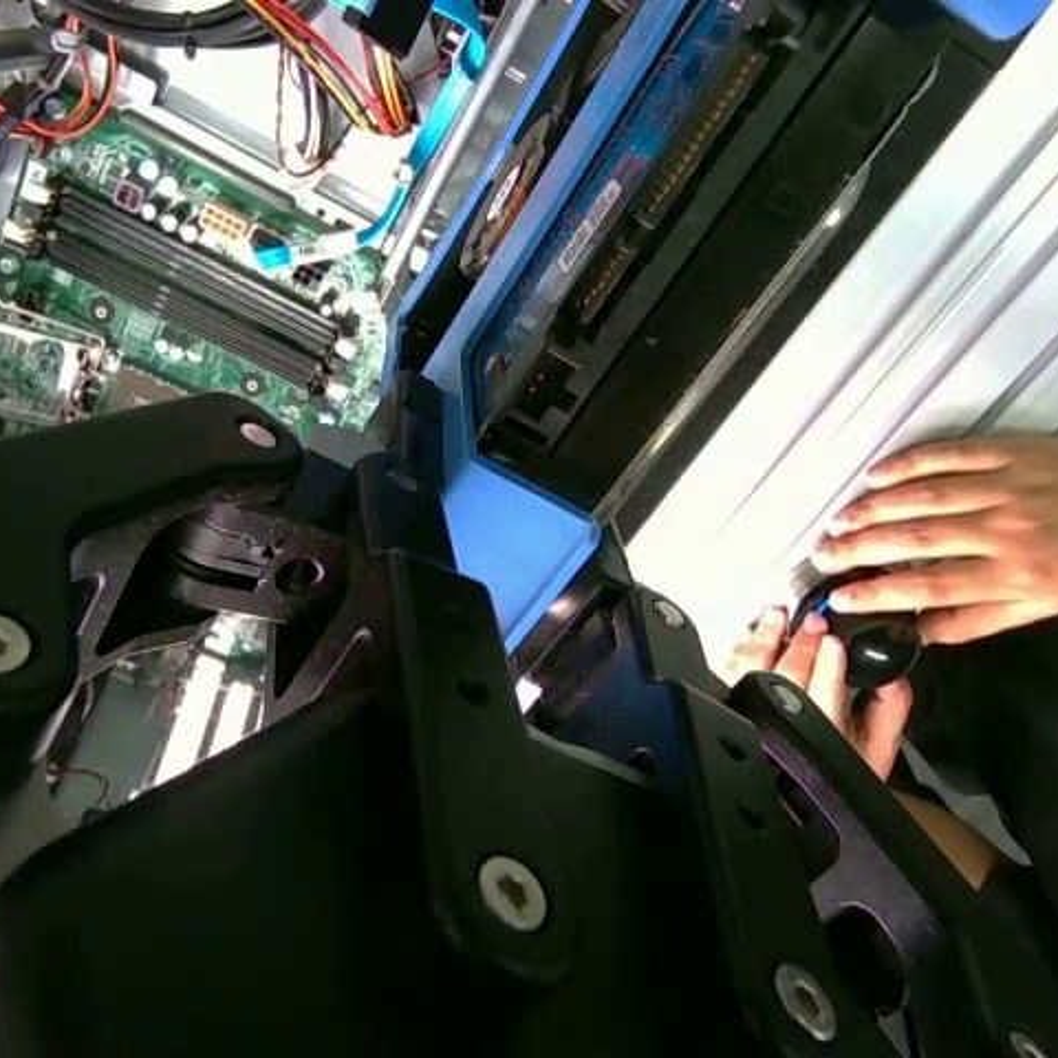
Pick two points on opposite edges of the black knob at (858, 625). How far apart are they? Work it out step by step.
Actual size ≈ 6.3 cm
Edges: (817, 584), (906, 672)
Size in pixels = √((906 - 817)² + (672 - 584)²) = 125 px
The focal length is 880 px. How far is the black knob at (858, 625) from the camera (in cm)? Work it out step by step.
Depth = focal length × actual size / size in pixels = 880 × 6.3 / 125 = 44.4 cm
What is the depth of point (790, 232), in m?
0.124
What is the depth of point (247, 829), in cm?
6.7
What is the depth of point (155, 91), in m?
0.356
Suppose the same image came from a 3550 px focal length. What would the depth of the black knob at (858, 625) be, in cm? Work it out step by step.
Depth = focal length × actual size / size in pixels = 3550 × 6.3 / 125 = 178.9 cm
